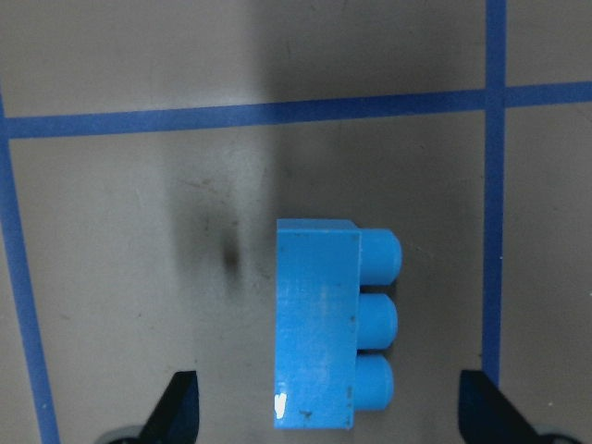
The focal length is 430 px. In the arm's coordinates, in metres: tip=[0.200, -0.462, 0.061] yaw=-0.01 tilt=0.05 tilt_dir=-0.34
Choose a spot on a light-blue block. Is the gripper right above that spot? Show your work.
Light-blue block: pixel (326, 321)
Going straight down, the gripper lands at: (323, 342)
Offset right in the image ≈ 0.002 m
Offset up in the image ≈ 0.009 m
Image right, in the arm's axes = (cos(yaw), sin(yaw)) = (cos(-0.01), sin(-0.01)) = (1.000, -0.010)
Image up, in the arm's axes = (-sin(yaw), cos(yaw)) = (0.010, 1.000)
Move = offset right × image right + offset up × image up = 0.002 × (1.000, -0.010) + 0.009 × (0.010, 1.000) = (0.002, 0.009) m
Goal = tip + move = (0.200, -0.462) + (0.002, 0.009) = (0.202, -0.453) m
Length of the move = √(0.002² + 0.009²) = 0.009 m
Lined up (within 0.02 m)? 0.009 < 0.02, so yes
